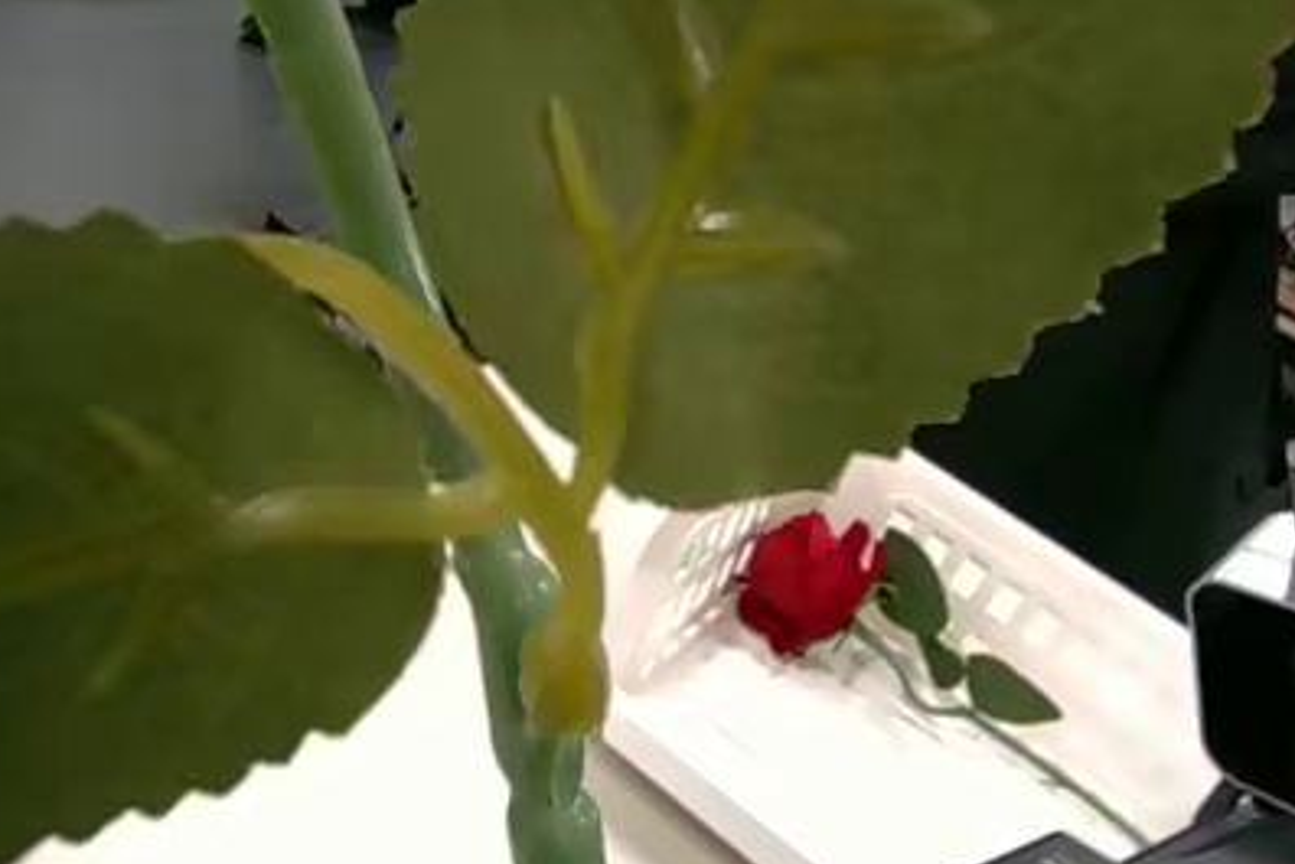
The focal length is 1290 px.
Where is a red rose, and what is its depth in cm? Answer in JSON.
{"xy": [797, 585], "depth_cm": 70.9}
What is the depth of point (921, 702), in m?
0.733
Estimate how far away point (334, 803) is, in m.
0.529
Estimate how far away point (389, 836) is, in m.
0.527
